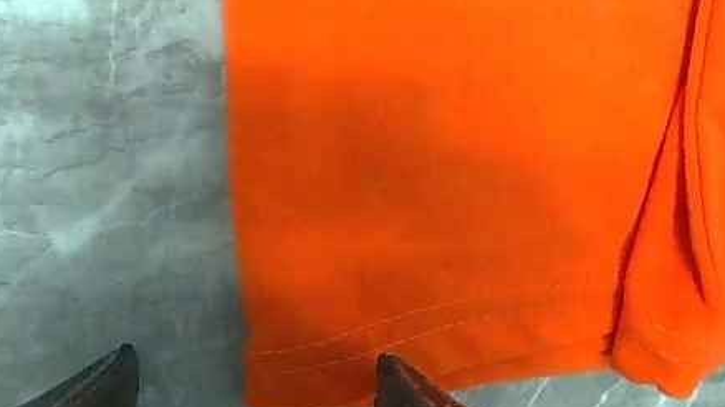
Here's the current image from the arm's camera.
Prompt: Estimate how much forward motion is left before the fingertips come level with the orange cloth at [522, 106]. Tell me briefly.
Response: The orange cloth: 0.05 meters.

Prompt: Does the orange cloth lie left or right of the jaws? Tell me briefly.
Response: Should be right.

